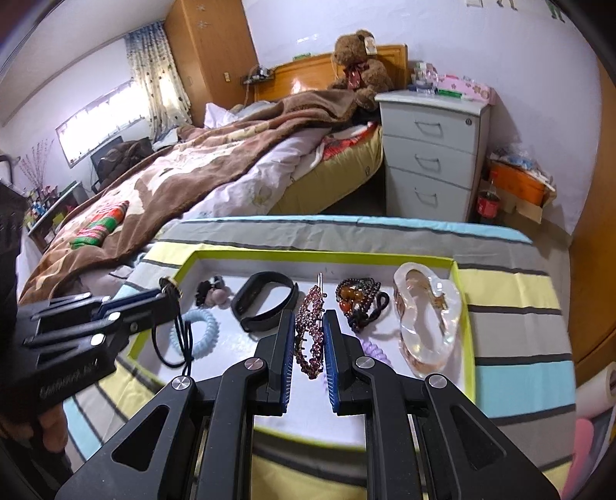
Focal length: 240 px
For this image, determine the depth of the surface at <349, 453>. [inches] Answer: around 4.6 in
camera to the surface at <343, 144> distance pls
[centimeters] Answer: around 81.1 cm
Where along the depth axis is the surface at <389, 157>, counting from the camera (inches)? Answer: around 33.9 in
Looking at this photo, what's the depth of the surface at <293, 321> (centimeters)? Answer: around 11.2 cm
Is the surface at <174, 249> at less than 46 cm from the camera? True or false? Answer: true
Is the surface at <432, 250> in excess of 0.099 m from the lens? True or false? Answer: true
